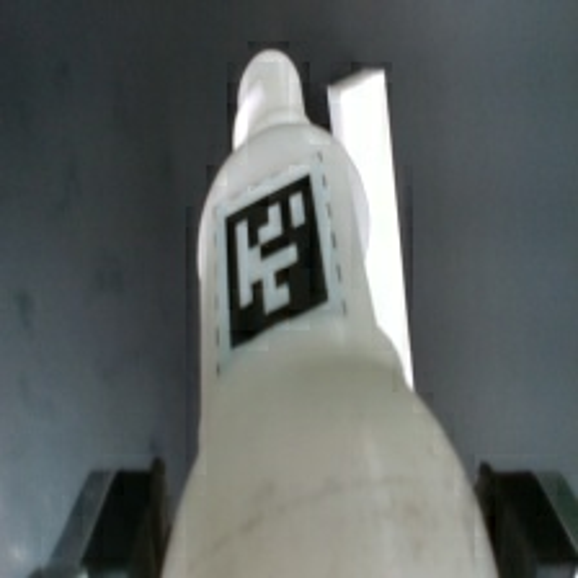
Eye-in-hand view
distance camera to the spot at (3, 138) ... 0.196m
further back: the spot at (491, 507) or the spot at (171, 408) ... the spot at (171, 408)
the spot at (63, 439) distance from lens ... 0.224m
